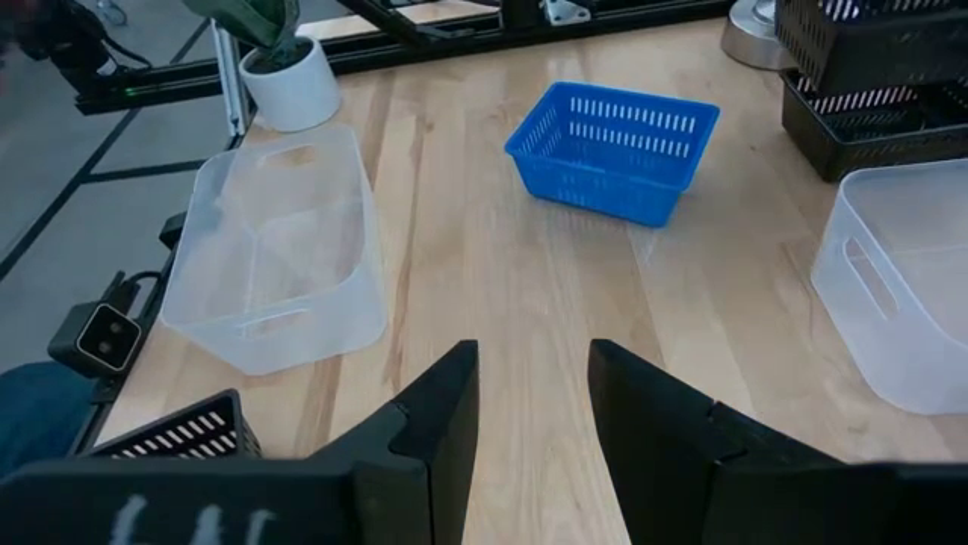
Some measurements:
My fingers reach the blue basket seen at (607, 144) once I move 4.2 inches right, 0.3 inches up and 15.6 inches forward.
